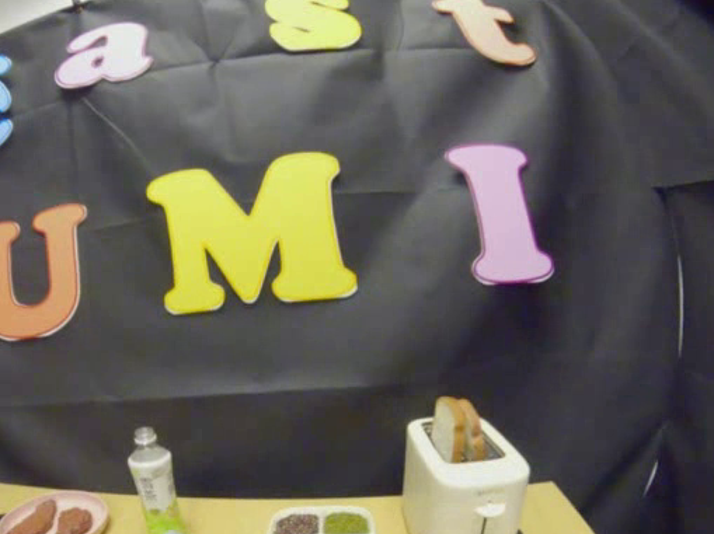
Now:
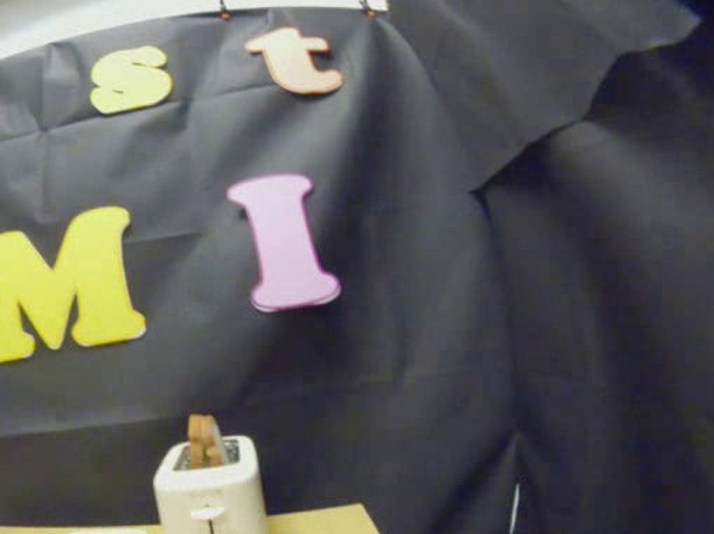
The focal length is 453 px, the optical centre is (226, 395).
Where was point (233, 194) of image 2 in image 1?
[451, 157]
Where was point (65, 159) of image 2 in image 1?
[248, 94]
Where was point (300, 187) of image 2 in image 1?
[516, 160]
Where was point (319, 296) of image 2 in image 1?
[536, 274]
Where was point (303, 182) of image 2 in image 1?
[518, 156]
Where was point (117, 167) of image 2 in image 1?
[314, 110]
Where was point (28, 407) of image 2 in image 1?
[214, 365]
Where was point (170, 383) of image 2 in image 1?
[381, 348]
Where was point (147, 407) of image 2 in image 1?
[356, 372]
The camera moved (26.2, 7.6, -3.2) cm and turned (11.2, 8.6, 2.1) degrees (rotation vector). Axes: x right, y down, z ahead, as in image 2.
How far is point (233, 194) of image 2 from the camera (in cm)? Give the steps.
In image 1: (451, 157)
Lens distortion: too large to triangulate
Depth: about 78.4 cm
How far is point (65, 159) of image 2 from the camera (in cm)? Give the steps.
In image 1: (248, 94)
Lens distortion: too large to triangulate
Depth: about 79.4 cm
